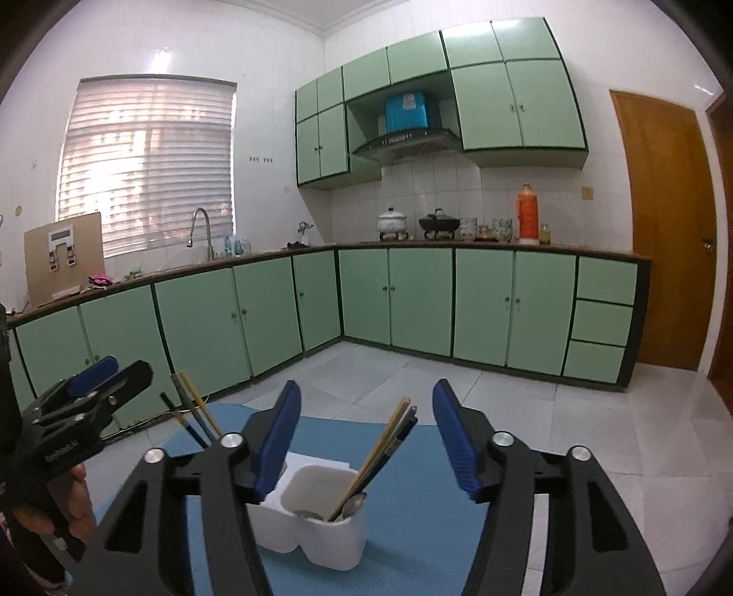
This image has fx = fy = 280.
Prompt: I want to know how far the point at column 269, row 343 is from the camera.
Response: 171.8 cm.

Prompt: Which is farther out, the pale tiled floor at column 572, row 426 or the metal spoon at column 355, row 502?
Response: The pale tiled floor.

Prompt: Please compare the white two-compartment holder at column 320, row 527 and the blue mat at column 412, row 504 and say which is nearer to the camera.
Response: The white two-compartment holder.

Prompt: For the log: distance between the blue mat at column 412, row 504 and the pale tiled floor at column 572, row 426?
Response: 117.3 cm.

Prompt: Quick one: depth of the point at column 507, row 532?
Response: 4.8 cm.

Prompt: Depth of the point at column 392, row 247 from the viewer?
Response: 182.7 cm.

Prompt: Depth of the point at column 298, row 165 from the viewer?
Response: 228.8 cm.

